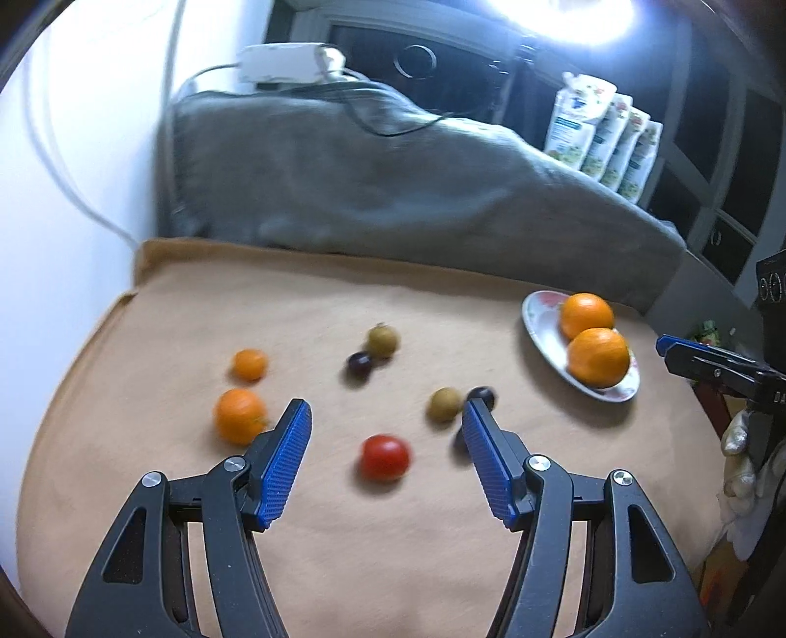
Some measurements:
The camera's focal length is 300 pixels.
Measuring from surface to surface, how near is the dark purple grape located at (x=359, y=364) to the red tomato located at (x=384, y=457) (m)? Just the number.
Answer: 0.06
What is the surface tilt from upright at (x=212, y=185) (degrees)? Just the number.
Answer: 7
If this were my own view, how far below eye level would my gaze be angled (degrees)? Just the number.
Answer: 40
